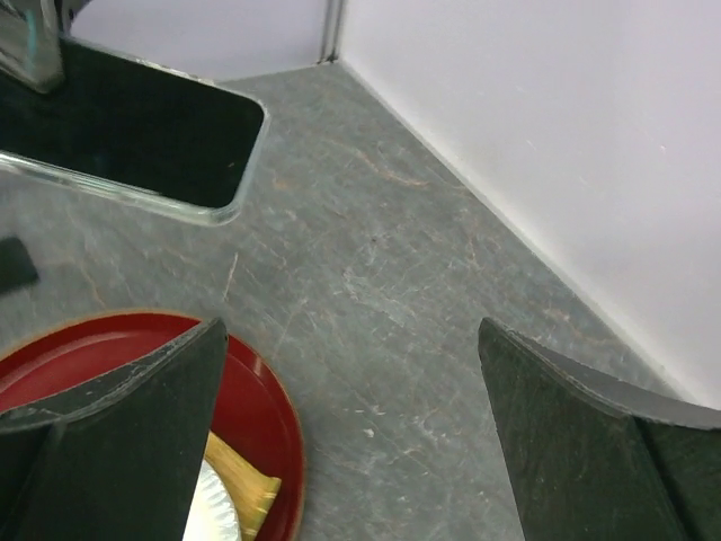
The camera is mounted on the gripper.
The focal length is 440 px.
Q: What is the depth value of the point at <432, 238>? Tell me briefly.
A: Looks like 60.3 centimeters.
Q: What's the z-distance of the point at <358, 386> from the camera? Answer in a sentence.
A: That's 45.3 centimeters.
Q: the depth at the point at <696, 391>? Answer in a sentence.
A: It's 53.0 centimeters away.
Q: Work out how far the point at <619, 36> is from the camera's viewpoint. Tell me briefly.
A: Estimated at 47.5 centimeters.
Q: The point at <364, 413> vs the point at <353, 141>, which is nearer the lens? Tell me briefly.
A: The point at <364, 413>.
